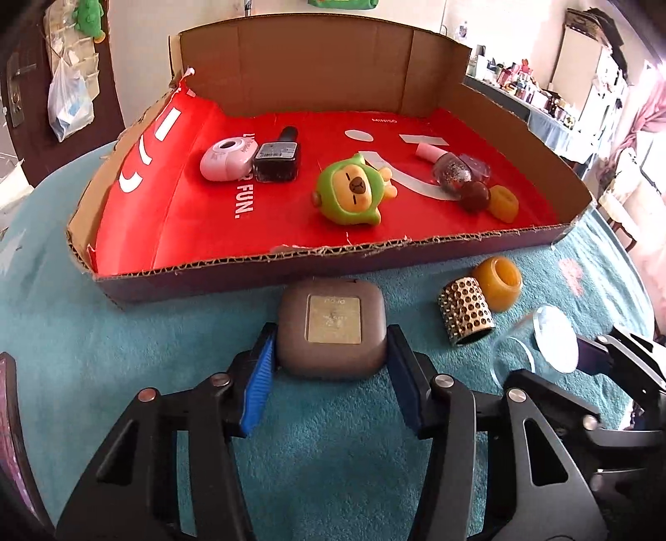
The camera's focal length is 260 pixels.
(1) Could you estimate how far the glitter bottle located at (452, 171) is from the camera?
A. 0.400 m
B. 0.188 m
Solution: B
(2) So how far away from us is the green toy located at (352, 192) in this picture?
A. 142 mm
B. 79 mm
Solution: A
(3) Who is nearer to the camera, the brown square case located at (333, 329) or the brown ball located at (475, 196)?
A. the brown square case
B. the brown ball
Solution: A
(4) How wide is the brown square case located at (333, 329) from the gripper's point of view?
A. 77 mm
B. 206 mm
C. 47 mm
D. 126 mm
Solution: C
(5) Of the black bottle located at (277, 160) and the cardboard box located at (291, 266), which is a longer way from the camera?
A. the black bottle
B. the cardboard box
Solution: A
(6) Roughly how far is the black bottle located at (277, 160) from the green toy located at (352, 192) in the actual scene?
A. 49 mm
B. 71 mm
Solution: B
